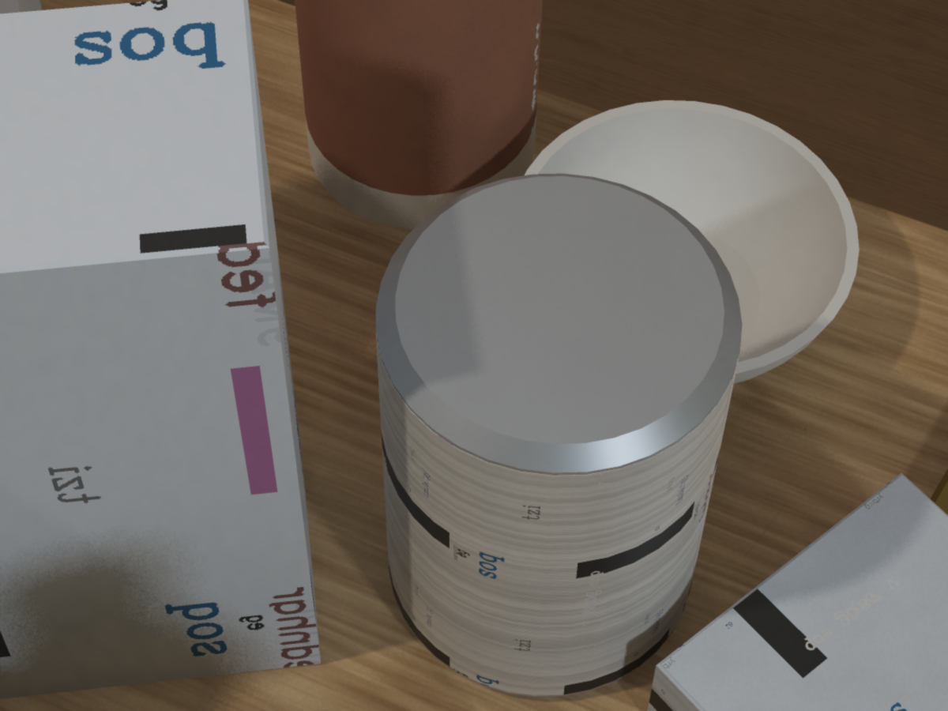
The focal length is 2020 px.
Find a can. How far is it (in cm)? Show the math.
Pixel: (551, 426)
Edge pixels: (379, 401), (715, 468)
Span in the image = sqrt((715 - 379)^2 + (468 - 401)^2) = 343 px
True span: about 7.2 cm
Distance = focal length * true span / span in the image = 2020 * 7.2 / 343 = 42.4 cm
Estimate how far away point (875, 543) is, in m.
0.47
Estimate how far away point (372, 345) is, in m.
0.53
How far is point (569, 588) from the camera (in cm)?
42.7
